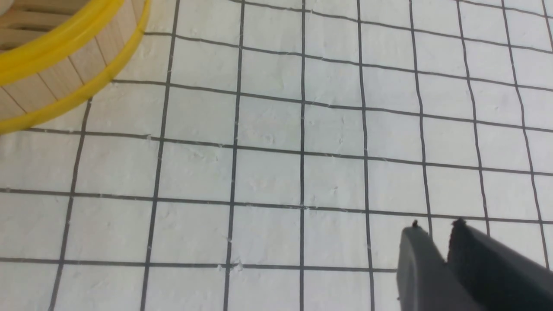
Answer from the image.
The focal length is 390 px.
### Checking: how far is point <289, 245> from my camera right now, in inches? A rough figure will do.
Estimated at 10 in.

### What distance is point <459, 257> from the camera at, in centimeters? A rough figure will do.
It's about 10 cm away.

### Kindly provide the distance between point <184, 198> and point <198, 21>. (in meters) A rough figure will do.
Around 0.14 m.

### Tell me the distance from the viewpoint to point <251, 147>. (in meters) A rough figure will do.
Its depth is about 0.27 m.

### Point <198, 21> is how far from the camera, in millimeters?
295 mm, roughly.

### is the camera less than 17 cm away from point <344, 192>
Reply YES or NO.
NO

